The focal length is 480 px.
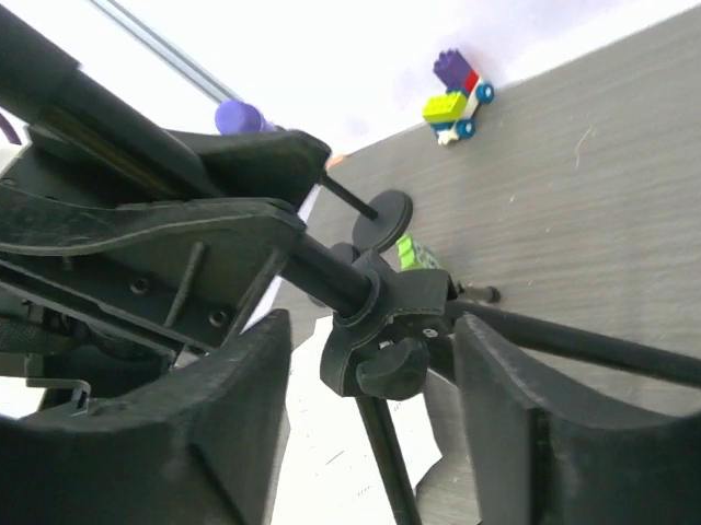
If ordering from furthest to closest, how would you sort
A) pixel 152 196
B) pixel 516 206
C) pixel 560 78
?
pixel 560 78 → pixel 516 206 → pixel 152 196

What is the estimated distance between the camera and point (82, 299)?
0.575 feet

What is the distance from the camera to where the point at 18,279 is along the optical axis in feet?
0.55

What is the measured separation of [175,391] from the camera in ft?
0.29

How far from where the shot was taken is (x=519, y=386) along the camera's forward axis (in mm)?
85

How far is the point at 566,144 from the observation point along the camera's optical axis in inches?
20.59

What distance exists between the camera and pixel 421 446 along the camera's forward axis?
1.410 ft

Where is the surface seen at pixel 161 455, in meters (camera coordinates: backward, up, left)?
(-0.064, -0.026, 0.025)

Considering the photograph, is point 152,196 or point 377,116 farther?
point 377,116

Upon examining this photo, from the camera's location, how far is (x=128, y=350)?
27.2cm

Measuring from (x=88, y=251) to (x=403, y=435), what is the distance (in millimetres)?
389

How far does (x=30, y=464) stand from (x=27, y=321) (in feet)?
0.77

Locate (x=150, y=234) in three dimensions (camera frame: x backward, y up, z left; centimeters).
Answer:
(-14.7, 0.8, 6.0)

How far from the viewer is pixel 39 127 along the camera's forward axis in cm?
13.4

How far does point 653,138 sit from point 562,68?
205mm

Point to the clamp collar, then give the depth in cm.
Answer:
(388, 328), 17.5 cm

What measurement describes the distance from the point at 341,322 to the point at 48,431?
5.75 inches

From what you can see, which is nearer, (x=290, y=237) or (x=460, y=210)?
(x=290, y=237)
